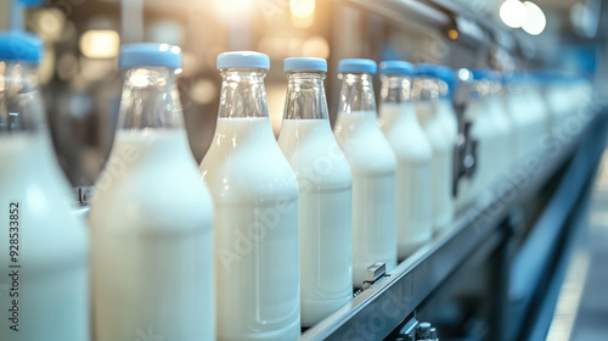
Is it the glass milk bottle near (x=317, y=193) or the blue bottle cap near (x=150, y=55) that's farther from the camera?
the glass milk bottle
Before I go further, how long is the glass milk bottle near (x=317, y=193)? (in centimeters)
22.9 cm
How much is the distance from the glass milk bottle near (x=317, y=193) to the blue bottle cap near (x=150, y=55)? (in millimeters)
236 mm
